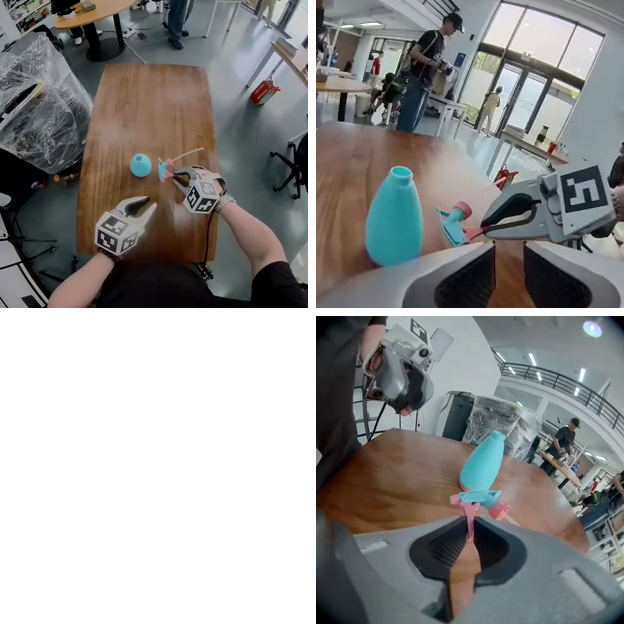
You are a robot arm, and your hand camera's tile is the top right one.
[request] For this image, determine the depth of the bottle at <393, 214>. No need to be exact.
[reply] 0.2 meters
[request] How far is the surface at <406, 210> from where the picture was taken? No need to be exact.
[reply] 0.2 meters
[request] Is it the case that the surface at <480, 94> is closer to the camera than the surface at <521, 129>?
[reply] No
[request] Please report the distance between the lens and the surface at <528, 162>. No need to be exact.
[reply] 3.8 meters
